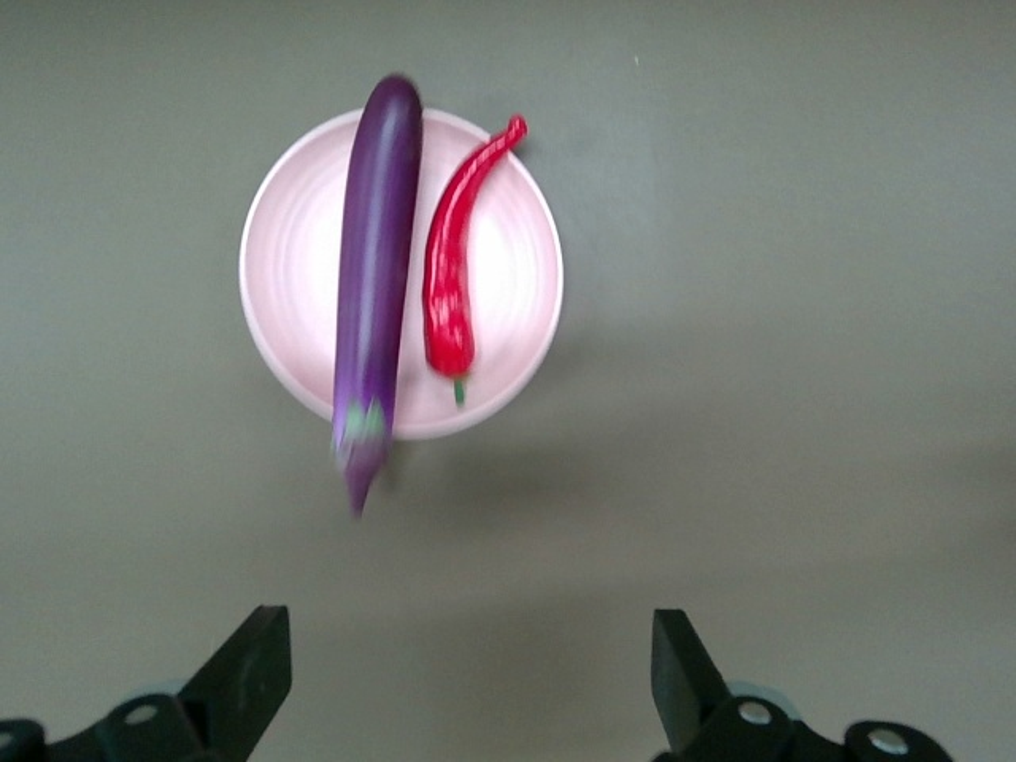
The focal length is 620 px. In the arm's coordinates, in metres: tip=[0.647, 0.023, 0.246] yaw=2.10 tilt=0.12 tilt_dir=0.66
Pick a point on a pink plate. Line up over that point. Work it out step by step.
Pink plate: pixel (286, 342)
Going straight down, the gripper lands at: (491, 409)
Gap right in the picture ≈ -0.128 m
Gap up in the picture ≈ 0.047 m
Picture right, in the arm's axes = (cos(yaw), sin(yaw)) = (cos(2.10), sin(2.10)) = (-0.505, 0.863)
Picture up, in the arm's axes = (-sin(yaw), cos(yaw)) = (-0.863, -0.505)
Move = gap right · picture right + gap up · picture up = -0.128 · (-0.505, 0.863) + 0.047 · (-0.863, -0.505) = (0.024, -0.134) m
New position = tip + move = (0.647, 0.023) + (0.024, -0.134) = (0.671, -0.111) m
Length of the move = √(0.024² + (-0.134)²) = 0.136 m
Lined up before moving (within 0.02 m)? 0.136 ≥ 0.02, so no
